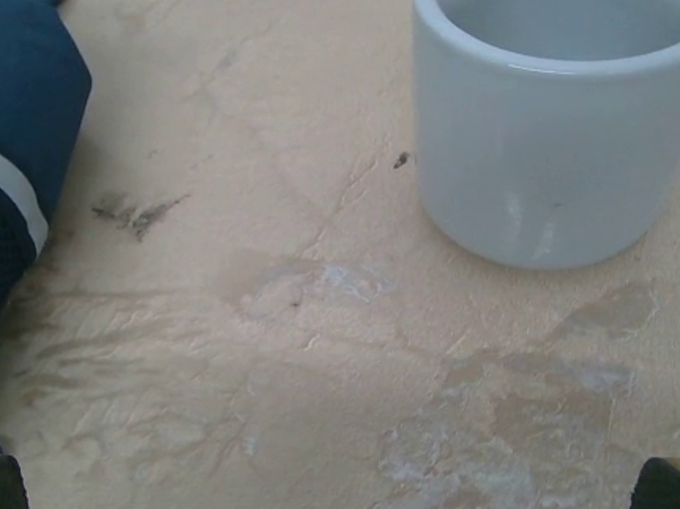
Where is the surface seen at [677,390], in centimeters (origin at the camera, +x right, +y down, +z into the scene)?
(8.6, 3.5, 16.0)

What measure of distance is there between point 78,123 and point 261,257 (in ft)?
0.279

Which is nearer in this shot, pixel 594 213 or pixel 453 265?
pixel 594 213

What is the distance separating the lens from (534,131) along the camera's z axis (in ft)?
0.473

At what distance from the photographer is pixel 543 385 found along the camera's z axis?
0.164 metres

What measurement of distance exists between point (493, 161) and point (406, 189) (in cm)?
5.8

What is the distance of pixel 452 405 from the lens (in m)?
0.163

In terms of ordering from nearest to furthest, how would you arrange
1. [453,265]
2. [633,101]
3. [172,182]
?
1. [633,101]
2. [453,265]
3. [172,182]

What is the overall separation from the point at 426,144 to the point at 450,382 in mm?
67

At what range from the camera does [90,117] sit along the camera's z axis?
0.258m

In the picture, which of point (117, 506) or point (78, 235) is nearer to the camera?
point (117, 506)

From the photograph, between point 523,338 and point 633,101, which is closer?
point 633,101

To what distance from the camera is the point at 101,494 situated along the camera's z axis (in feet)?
0.516

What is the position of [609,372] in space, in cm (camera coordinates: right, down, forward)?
(7.1, 3.1, 16.5)

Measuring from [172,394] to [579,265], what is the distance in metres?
0.122

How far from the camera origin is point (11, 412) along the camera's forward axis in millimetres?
175

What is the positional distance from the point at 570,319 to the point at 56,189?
16.3cm

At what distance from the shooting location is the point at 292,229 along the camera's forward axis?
208 mm

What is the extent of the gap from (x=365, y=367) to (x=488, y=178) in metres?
0.061

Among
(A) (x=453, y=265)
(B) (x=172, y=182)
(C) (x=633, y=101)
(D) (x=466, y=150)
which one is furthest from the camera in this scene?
(B) (x=172, y=182)

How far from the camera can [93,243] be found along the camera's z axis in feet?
0.698

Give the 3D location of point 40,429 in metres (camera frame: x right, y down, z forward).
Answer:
(-0.084, 0.049, 0.171)

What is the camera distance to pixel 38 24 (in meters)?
0.212
